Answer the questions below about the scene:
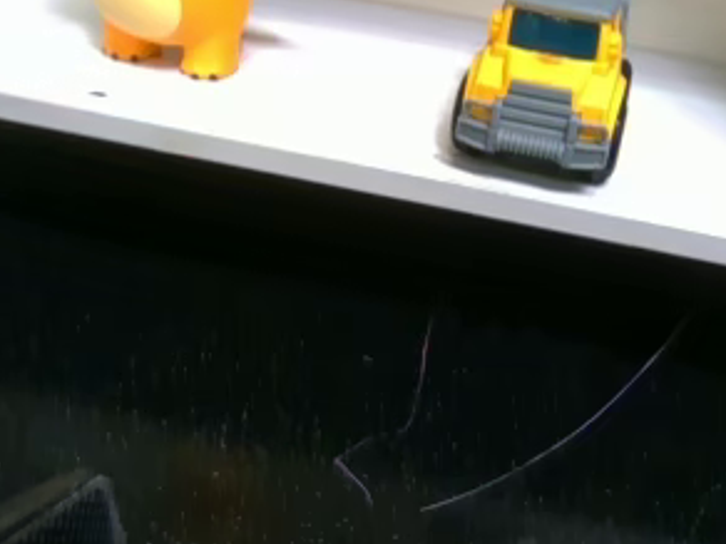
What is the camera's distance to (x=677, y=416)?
0.336 meters

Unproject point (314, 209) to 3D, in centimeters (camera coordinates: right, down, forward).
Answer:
(-2.6, -3.5, 46.3)

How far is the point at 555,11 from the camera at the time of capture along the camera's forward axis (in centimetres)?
27.8

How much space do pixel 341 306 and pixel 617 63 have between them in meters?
0.173

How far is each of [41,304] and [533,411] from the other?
0.739ft

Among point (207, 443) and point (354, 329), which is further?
point (354, 329)

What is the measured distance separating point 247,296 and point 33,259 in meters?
0.106

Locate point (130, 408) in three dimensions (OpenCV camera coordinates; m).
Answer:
(-0.090, 0.054, 0.328)

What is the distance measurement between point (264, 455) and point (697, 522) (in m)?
0.165

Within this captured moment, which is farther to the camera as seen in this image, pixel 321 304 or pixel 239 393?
pixel 321 304

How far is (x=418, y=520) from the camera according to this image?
0.286 metres

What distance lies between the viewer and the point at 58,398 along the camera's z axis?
33.0 centimetres

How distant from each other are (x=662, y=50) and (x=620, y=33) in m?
0.164

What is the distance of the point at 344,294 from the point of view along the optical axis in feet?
1.306

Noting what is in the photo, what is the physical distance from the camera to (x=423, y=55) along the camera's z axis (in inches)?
15.68

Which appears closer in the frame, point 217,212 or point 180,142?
point 180,142

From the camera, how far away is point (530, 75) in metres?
0.278

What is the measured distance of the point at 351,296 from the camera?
0.398 meters

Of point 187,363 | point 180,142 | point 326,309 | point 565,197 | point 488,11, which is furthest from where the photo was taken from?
point 488,11

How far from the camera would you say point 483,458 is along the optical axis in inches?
12.27

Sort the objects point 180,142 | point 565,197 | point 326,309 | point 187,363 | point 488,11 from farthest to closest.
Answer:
1. point 488,11
2. point 326,309
3. point 187,363
4. point 180,142
5. point 565,197

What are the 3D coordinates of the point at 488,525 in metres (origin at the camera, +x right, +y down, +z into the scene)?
(0.046, 0.091, 0.285)

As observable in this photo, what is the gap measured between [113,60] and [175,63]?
0.026 m
